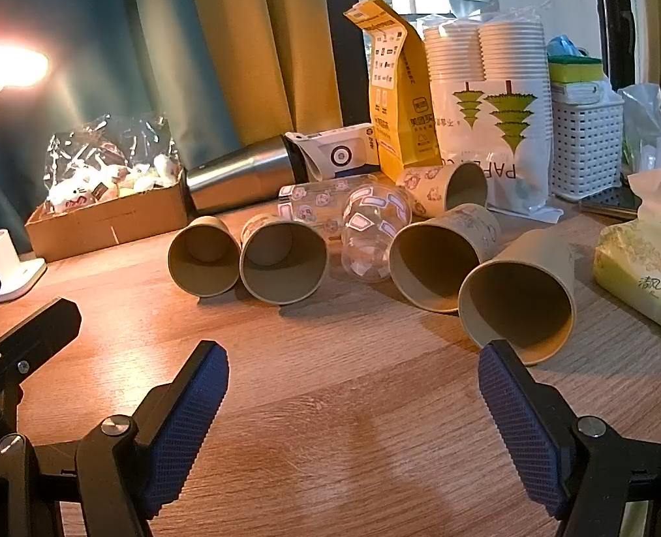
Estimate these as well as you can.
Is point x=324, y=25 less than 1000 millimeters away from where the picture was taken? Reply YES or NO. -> YES
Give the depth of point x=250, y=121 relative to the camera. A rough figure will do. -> 572 millimeters
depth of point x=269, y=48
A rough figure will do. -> 509 millimeters
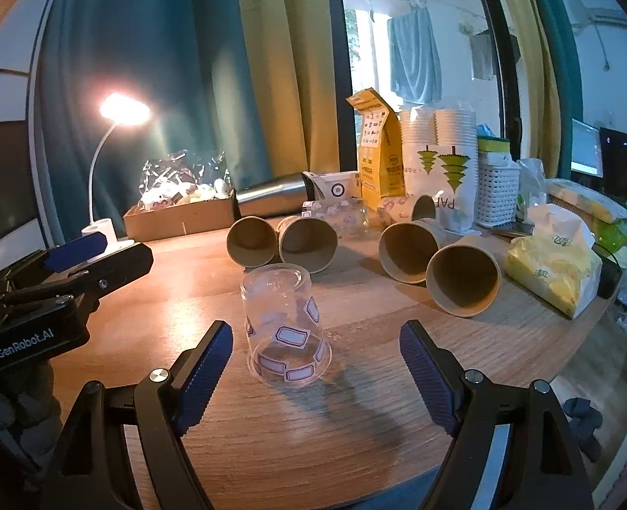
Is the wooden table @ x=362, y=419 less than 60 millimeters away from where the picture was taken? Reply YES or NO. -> NO
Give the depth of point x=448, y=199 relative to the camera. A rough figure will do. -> 385 millimeters
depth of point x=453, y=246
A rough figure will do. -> 209 millimeters
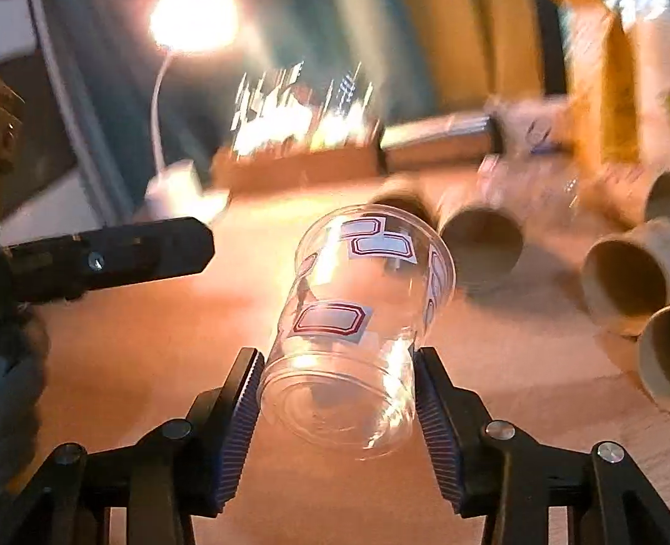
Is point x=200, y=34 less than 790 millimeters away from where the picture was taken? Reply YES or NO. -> YES
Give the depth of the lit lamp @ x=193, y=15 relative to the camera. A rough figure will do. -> 399 millimeters
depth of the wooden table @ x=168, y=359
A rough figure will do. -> 303 millimeters
